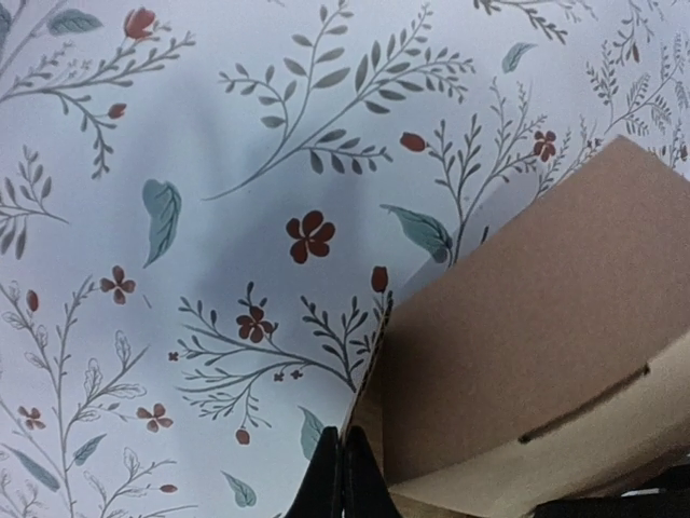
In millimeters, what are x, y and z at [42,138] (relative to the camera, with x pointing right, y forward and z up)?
(-101, 92, 39)

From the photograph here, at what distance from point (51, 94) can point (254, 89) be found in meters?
0.073

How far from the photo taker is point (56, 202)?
0.098m

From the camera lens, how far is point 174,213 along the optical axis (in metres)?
0.109

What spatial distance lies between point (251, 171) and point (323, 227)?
3.0 centimetres

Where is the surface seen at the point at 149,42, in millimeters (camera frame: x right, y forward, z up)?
(-62, 94, 68)

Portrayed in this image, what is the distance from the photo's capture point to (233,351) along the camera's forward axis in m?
0.123

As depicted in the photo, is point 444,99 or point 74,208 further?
point 444,99

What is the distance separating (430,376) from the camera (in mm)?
101

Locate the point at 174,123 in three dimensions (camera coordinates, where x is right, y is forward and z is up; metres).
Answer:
(-0.053, 0.103, 0.041)

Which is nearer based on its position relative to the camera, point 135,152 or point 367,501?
point 367,501

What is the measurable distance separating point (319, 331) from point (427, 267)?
4.6 cm

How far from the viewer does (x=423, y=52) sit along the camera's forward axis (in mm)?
115

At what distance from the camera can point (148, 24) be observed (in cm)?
9.3

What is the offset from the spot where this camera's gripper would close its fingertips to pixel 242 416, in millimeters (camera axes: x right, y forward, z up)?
(-39, 36, -10)

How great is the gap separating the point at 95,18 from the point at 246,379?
0.139 metres

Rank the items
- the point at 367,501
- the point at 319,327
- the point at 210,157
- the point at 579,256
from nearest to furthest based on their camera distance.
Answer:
the point at 367,501 < the point at 579,256 < the point at 210,157 < the point at 319,327

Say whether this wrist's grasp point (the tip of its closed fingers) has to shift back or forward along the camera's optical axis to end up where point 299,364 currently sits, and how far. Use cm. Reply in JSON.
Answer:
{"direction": "forward", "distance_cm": 3.7}

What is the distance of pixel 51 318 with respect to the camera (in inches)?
4.11

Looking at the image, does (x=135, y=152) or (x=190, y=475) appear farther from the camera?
(x=190, y=475)

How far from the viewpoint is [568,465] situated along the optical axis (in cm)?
8.0

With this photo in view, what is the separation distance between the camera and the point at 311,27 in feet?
0.346

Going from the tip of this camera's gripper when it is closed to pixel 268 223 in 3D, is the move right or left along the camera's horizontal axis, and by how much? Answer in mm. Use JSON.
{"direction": "left", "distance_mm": 24}

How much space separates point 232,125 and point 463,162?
0.082 meters

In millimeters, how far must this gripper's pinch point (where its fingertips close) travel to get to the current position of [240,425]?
57

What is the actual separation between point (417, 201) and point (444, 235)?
0.67 inches

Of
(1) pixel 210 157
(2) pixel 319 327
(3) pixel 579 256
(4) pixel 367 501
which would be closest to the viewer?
(4) pixel 367 501
